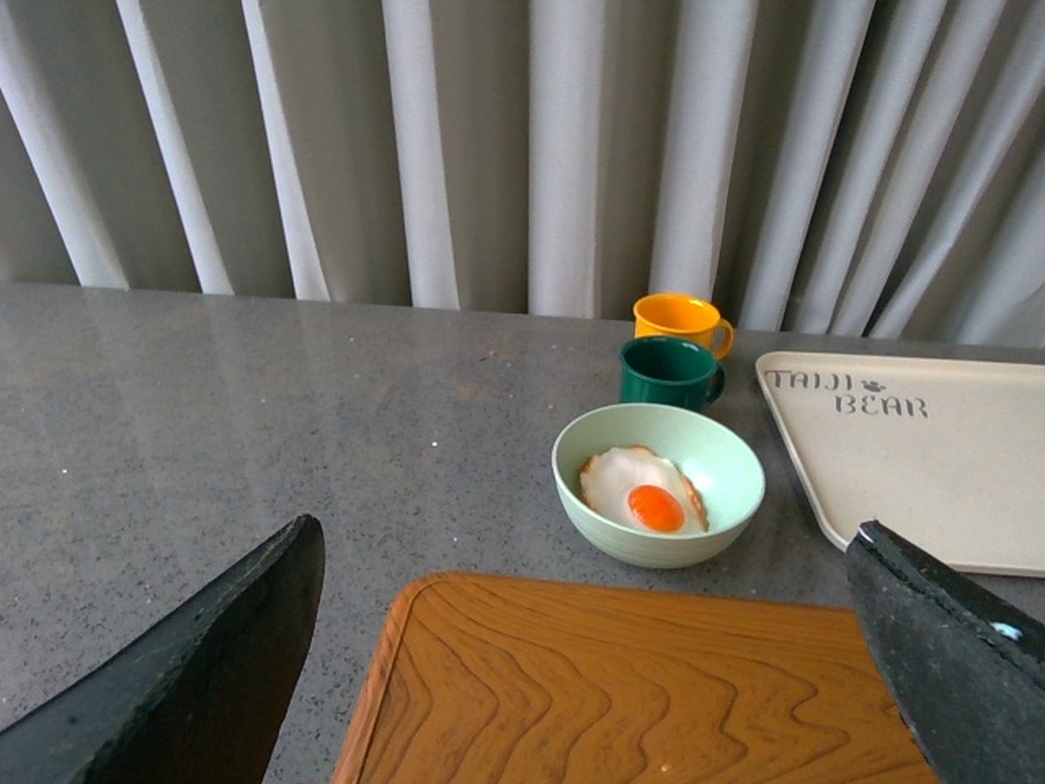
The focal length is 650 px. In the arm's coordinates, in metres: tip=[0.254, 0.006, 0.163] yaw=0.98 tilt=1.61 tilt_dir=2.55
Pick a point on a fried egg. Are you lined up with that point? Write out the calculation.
Fried egg: at (637, 489)
Spot straight below the gripper: below the picture
Gap right in the picture ≈ 0.072 m
Gap up in the picture ≈ 0.264 m
Picture right, in the arm's axes = (cos(yaw), sin(yaw)) = (cos(0.98), sin(0.98)) = (0.557, 0.830)
Picture up, in the arm's axes = (-sin(yaw), cos(yaw)) = (-0.830, 0.557)
Move = gap right × picture right + gap up × picture up = 0.072 × (0.557, 0.830) + 0.264 × (-0.830, 0.557) = (-0.179, 0.207) m
New position = tip + move = (0.254, 0.006) + (-0.179, 0.207) = (0.075, 0.213) m
Length of the move = √((-0.179)² + 0.207²) = 0.274 m
Lined up (within 0.02 m)? 0.274 ≥ 0.02, so no
